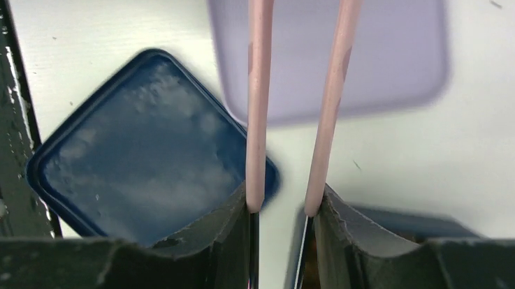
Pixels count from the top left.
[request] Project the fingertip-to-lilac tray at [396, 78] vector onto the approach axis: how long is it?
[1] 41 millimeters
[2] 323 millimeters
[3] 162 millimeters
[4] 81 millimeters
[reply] [3]
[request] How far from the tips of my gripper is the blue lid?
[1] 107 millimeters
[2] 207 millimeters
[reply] [2]
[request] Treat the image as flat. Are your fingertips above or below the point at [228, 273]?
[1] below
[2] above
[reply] [2]
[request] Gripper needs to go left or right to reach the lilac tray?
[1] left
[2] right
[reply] [2]
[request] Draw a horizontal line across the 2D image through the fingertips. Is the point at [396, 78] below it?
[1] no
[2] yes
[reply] [1]
